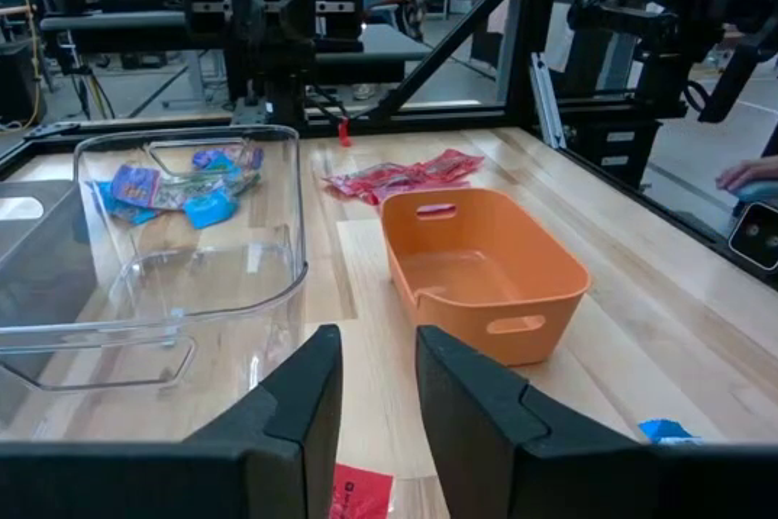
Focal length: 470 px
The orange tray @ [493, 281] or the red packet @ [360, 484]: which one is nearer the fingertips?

Go with the red packet.

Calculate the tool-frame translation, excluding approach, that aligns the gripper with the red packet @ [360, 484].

It's 0.1 cm right and 12.3 cm down.

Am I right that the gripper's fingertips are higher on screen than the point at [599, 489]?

Yes.

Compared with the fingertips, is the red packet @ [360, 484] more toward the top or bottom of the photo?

The red packet @ [360, 484] is nearer the bottom of the photo than the fingertips.

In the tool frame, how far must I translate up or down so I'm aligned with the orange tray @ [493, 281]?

Move the gripper 8.3 cm down.

